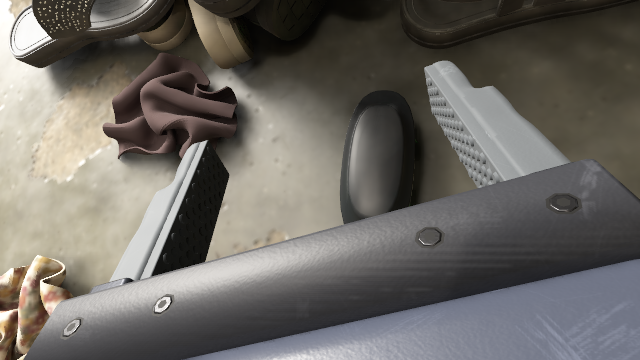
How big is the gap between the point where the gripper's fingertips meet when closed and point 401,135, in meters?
0.14

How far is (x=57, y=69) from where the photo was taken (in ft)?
1.45

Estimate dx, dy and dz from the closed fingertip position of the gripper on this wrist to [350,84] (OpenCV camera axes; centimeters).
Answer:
(2.9, -6.6, 19.0)

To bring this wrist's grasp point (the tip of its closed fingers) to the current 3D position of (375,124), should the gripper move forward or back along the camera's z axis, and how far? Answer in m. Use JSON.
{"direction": "forward", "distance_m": 0.127}

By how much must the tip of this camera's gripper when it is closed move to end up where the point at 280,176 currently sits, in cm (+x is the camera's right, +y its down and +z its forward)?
(-3.6, 1.9, 18.6)

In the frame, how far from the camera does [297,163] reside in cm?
33.9

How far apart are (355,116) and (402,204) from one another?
80mm

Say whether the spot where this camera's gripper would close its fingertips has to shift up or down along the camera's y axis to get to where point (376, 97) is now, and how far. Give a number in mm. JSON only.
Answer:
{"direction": "up", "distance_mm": 44}

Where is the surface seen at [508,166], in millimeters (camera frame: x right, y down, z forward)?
(44, -3, 86)

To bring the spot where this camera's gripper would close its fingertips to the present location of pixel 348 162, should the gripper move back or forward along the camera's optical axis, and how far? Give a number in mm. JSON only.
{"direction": "forward", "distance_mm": 130}

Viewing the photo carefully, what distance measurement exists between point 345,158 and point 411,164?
0.167 feet

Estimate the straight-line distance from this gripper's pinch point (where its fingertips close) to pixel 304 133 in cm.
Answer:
19.2

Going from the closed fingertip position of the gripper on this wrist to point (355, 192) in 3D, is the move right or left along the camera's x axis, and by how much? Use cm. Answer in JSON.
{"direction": "right", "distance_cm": 2.7}

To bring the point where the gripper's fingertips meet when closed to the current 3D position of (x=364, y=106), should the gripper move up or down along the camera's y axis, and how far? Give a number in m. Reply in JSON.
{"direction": "up", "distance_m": 0.036}

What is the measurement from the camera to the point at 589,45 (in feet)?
0.99

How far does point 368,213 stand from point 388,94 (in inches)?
3.89

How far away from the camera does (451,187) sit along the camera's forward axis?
0.989ft

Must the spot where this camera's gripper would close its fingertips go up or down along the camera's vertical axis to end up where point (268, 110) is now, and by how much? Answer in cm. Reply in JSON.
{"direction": "up", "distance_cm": 4.5}

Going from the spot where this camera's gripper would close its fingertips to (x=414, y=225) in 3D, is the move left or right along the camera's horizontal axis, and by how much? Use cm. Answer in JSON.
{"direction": "right", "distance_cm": 1.7}

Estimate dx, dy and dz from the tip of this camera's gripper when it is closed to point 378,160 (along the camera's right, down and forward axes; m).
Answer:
(0.044, 0.008, 0.120)
